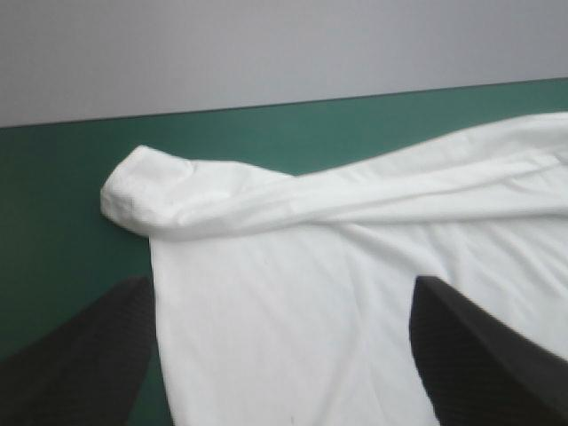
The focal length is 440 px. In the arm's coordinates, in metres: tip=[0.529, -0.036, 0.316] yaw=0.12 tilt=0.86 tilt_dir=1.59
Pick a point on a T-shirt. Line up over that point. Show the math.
T-shirt: at (285, 272)
Where the gripper would land: (248, 383)
Gap right in the image ≈ 0.029 m
Gap up in the image ≈ 0.084 m
Image right, in the arm's axes = (cos(yaw), sin(yaw)) = (cos(0.12), sin(0.12)) = (0.993, 0.120)
Image up, in the arm's axes = (-sin(yaw), cos(yaw)) = (-0.120, 0.993)
Move = gap right × image right + gap up × image up = 0.029 × (0.993, 0.120) + 0.084 × (-0.120, 0.993) = (0.019, 0.087) m
Goal = tip + move = (0.529, -0.036) + (0.019, 0.087) = (0.548, 0.051) m
Distance to move = √(0.019² + 0.087²) = 0.089 m
Already lined up (within 0.02 m)? 0.089 ≥ 0.02, so no
